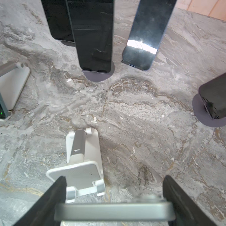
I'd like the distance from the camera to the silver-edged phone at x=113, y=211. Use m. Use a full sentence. Measured from the camera, the silver-edged phone at x=113, y=211 is 0.074m away.
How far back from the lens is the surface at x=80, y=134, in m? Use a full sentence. The surface at x=80, y=134 sits 0.235m from the camera.
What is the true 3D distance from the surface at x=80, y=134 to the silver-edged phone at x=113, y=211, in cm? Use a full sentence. The Euclidean distance from the surface at x=80, y=134 to the silver-edged phone at x=113, y=211 measures 17.3cm.
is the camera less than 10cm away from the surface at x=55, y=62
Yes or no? No
